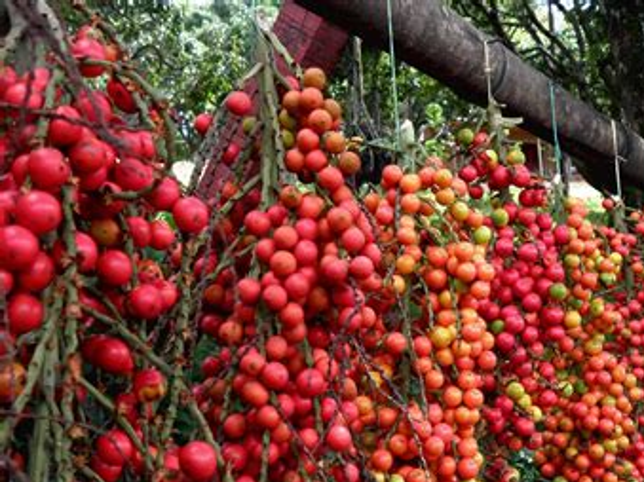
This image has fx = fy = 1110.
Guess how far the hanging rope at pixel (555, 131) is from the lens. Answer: 1.46 m
